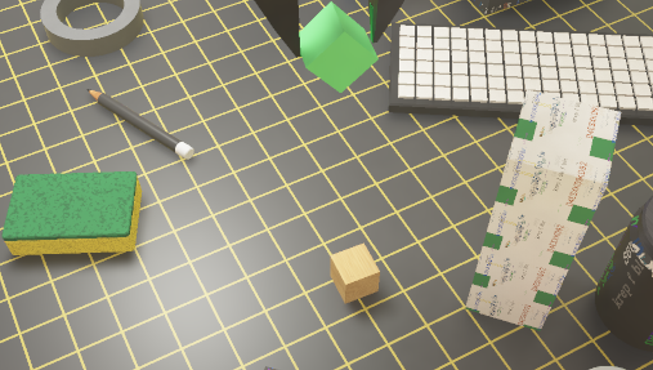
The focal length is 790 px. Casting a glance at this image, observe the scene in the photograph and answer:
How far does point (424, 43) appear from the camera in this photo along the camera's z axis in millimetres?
875

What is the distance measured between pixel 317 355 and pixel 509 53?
412 millimetres

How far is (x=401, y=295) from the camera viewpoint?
0.693 m

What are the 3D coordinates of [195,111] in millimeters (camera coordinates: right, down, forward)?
(-138, -77, 835)

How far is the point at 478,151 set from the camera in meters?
0.799

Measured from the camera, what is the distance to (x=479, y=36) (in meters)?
0.881

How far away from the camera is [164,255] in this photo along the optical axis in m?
0.721

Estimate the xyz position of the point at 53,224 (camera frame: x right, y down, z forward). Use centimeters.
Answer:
(-24.5, 3.6, 70.6)

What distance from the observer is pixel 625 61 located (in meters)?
0.856

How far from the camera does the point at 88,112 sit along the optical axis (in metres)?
0.834

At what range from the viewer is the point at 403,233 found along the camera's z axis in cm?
73.5

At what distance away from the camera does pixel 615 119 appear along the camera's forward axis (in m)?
0.548

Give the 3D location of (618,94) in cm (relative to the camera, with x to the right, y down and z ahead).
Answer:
(30.5, -9.4, 82.6)
